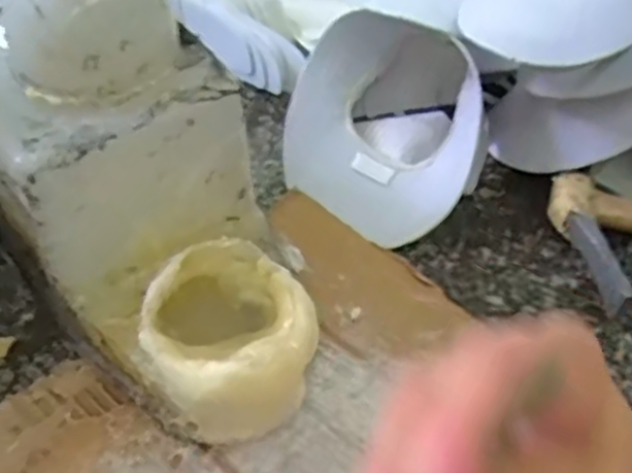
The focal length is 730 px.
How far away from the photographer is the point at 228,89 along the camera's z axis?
1.035 ft

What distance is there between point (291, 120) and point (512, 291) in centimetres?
16.6

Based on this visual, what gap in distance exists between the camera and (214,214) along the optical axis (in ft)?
1.164

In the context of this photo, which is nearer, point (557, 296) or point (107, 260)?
point (107, 260)

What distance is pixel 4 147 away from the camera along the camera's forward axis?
0.294 meters

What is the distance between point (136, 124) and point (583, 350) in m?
0.195

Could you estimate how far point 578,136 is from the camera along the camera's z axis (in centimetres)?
43.4

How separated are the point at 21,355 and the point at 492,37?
288mm

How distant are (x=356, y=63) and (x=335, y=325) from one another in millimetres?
173

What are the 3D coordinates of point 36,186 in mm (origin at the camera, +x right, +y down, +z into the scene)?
(-108, -20, 291)

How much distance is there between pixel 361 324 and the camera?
38.0 cm

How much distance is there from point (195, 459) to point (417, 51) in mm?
297

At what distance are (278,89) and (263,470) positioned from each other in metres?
0.262

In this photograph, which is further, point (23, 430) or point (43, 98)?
point (23, 430)

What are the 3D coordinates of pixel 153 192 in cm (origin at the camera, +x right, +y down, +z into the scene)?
(-7.0, -1.9, 32.3)

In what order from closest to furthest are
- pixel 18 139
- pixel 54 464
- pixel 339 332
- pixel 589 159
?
pixel 18 139
pixel 54 464
pixel 339 332
pixel 589 159

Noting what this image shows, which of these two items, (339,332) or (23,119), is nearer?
(23,119)

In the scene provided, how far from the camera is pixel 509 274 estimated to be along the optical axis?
41.1 cm

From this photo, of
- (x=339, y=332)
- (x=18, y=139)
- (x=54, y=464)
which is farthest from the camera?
(x=339, y=332)

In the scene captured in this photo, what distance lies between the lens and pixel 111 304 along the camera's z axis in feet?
1.112

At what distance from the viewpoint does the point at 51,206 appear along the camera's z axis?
0.301 meters

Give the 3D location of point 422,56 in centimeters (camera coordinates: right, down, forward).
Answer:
(7.2, -12.2, 48.8)

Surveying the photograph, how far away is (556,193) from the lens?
42.5 centimetres
